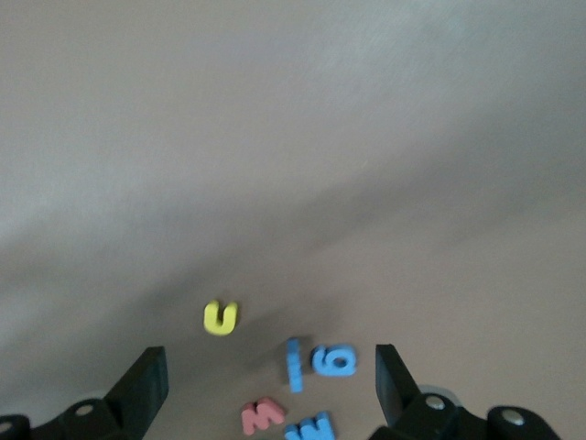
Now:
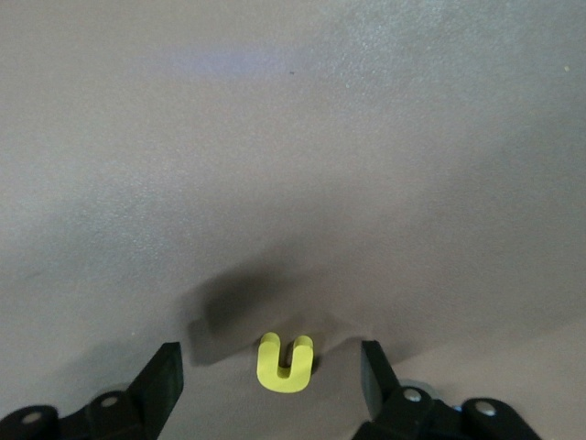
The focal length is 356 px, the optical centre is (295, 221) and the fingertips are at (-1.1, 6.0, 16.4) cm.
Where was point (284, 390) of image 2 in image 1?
[220, 332]
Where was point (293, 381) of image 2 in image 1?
[225, 327]
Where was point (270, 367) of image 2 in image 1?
[212, 320]
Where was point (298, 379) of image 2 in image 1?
[227, 326]
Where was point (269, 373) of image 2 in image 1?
[211, 324]
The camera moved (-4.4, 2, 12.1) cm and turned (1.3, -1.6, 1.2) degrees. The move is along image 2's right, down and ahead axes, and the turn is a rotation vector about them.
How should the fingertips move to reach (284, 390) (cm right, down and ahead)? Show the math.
Same point in image 1: (220, 332)
Lens distortion: small
With the camera's turn undone = (220, 332) rotated by (-1.3, 1.6, -1.2) degrees = (232, 342)
Shift in x = 232 - 284 = -52 px
Pixels from centre = 232 - 295 = -63 px
Depth = (focal length * move right - pixels from centre * move ahead) / shift = (356 * (-4.4) - (-63) * 12.1) / (-52) = (-1566.4 - (-762.3)) / (-52) = -804.1 / (-52) = 15.5 cm
Right of the camera = (x - centre x) * depth / focal length = (284 - 295) * 15.5 / 356 = -0.5 cm
Down from the camera = (y - centre y) * depth / focal length = (390 - 221) * 15.5 / 356 = 7.4 cm
Offset = (right, down, depth) - fingertips = (-0.5, 7.4, 15.5) - (-1.1, 6.0, 16.4) = (0.6, 1.4, -0.9) cm
Would closing now pinch that exact spot? maybe
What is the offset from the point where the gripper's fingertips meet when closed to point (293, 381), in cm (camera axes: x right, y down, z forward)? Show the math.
Same point in image 1: (225, 327)
Lens distortion: small
With the camera's turn undone = (225, 327) rotated by (-1.3, 1.6, -1.2) degrees = (237, 337)
Shift in x = 237 - 293 = -56 px
Pixels from centre = 237 - 295 = -58 px
Depth = (focal length * move right - pixels from centre * move ahead) / shift = (356 * (-4.4) - (-58) * 12.1) / (-56) = (-1566.4 - (-701.8)) / (-56) = -864.6 / (-56) = 15.4 cm
Right of the camera = (x - centre x) * depth / focal length = (293 - 295) * 15.4 / 356 = -0.1 cm
Down from the camera = (y - centre y) * depth / focal length = (381 - 221) * 15.4 / 356 = 6.9 cm
Offset = (right, down, depth) - fingertips = (-0.1, 6.9, 15.4) - (-1.1, 6.0, 16.4) = (1.0, 0.9, -1.0) cm
Would closing now pinch that exact spot? yes
